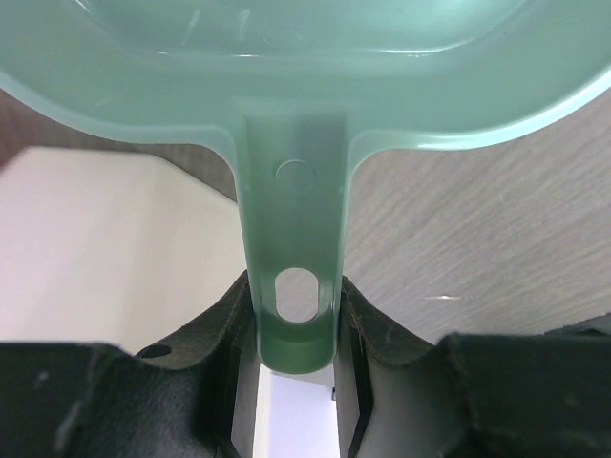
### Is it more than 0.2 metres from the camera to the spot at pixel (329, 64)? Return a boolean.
false

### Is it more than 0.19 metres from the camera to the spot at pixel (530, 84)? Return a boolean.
false

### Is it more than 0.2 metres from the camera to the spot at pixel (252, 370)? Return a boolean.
false

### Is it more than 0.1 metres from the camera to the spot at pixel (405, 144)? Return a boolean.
false

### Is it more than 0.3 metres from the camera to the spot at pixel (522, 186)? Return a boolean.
false

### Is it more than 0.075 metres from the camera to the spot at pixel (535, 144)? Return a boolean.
true

